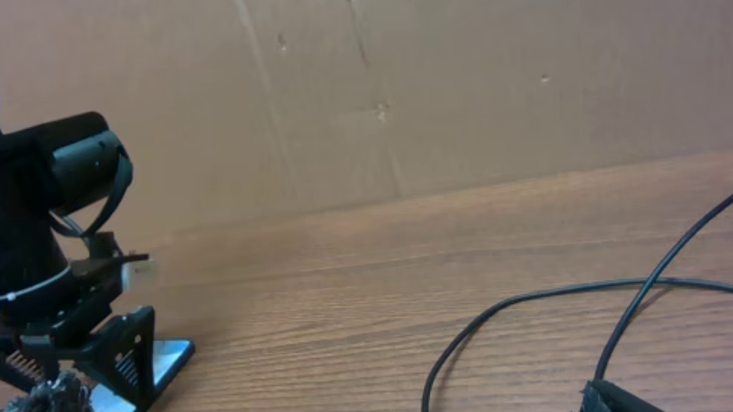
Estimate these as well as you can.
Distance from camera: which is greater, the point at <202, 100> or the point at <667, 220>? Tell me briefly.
It would be the point at <202, 100>.

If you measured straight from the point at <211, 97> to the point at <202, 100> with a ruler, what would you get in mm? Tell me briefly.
I'd say 15 mm.

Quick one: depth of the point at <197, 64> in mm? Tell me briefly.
That's 652 mm.

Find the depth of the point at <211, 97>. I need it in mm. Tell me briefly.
About 667 mm.

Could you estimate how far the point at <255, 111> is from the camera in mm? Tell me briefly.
659 mm or so.

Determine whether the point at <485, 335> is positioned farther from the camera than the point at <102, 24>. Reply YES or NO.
NO

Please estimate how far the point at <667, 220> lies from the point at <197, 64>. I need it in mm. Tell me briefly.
The distance is about 571 mm.

